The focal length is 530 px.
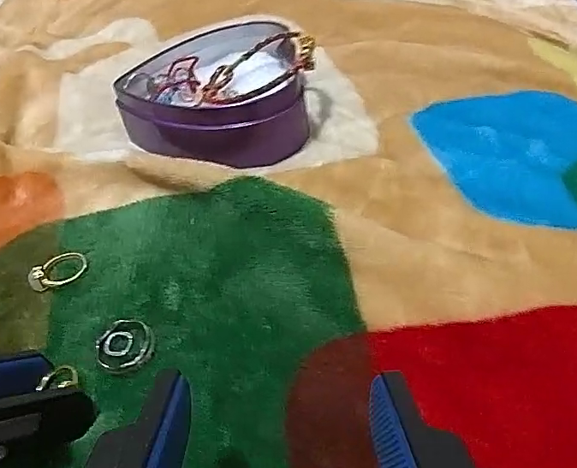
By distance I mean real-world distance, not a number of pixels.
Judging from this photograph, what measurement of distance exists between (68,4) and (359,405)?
1.818ft

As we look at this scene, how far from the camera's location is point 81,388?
16.3 cm

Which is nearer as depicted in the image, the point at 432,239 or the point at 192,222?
the point at 432,239

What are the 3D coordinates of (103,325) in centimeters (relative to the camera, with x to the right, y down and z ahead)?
(-6.7, 3.3, 18.2)

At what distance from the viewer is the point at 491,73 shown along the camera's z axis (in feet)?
0.878

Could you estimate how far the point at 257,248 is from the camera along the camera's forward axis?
19.4 centimetres

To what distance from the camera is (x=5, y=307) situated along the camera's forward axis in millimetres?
189

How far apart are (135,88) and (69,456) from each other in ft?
0.611

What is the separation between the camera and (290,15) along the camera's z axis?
333 mm

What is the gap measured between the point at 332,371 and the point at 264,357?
22mm

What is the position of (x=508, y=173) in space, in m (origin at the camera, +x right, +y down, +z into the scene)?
(0.094, -0.027, 0.213)

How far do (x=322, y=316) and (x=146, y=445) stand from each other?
96 mm

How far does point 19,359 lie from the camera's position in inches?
6.25

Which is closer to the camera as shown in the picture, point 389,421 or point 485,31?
point 389,421

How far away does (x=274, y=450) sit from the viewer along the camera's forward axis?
142 mm

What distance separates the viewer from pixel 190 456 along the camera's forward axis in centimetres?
14.2
